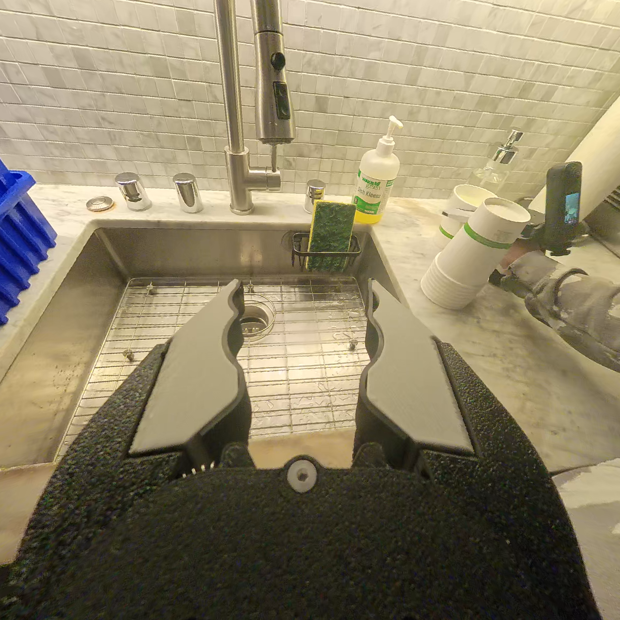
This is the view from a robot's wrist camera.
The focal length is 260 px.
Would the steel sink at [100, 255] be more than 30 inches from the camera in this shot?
no

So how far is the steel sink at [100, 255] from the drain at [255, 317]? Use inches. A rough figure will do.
Roughly 13 inches in a straight line.

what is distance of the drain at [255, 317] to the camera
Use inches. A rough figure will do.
Roughly 25 inches from the viewpoint.

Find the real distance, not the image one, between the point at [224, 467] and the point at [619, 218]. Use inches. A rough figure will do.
It's about 38 inches.

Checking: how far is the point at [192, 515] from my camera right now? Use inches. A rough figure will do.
I'd estimate 2 inches.

